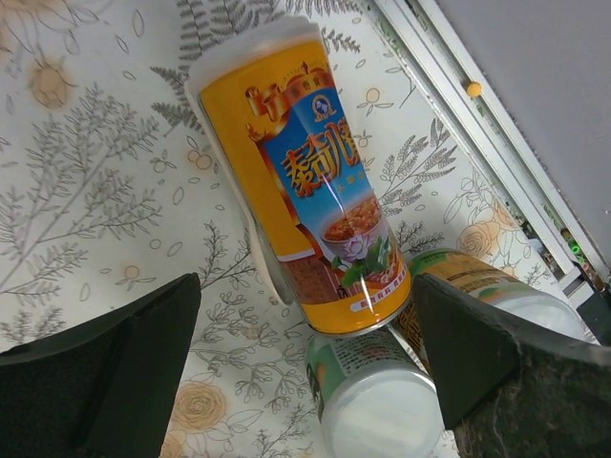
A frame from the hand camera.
[request] In which direction and by how much should the end effector translate sideways to align with the can seen at <265, 100>? Measure in centimeters. Number only. Count left as positive.
[reply] 1.7
[request] Would the gripper still be short of the can seen at <265, 100> after advancing 3 cm in the direction it points?
[reply] yes
[request] Relative to the gripper, how far over to the left or right is the white lid seen at <260, 42>? Measure in centimeters. Number only. Use signs: + is left.
[reply] 1.9
[request] Distance from the jaw tips to the white lid seen at <260, 42> along the approach axis? Measure in centimeters. Number only.
[reply] 6.9
